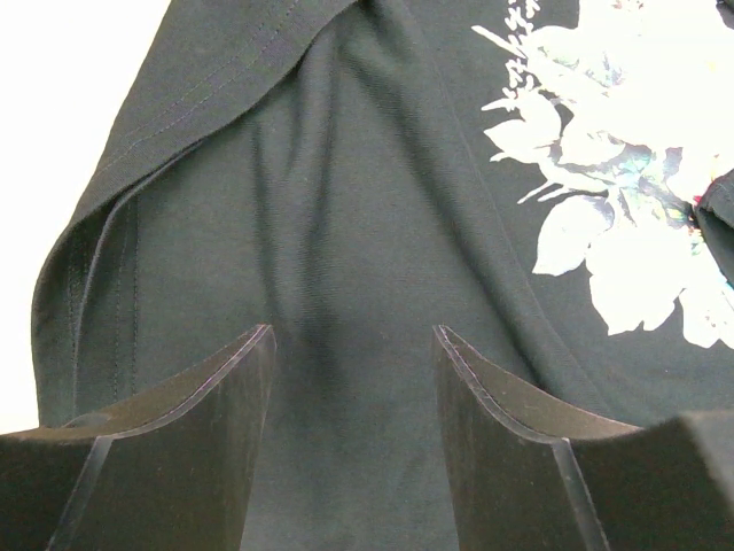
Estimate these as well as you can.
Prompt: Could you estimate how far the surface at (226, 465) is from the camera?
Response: The depth is 4.0 inches.

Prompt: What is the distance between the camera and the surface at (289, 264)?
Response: Somewhere near 7.8 inches.

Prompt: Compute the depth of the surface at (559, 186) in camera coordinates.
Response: That's 8.3 inches.

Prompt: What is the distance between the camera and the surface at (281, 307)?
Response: 7.7 inches from the camera.

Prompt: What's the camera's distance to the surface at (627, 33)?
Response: Its depth is about 8.6 inches.

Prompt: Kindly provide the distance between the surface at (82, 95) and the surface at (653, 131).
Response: Around 10.4 inches, point to point.

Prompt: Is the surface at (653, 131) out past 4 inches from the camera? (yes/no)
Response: yes

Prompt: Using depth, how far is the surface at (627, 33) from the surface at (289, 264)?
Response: Looks like 7.8 inches.

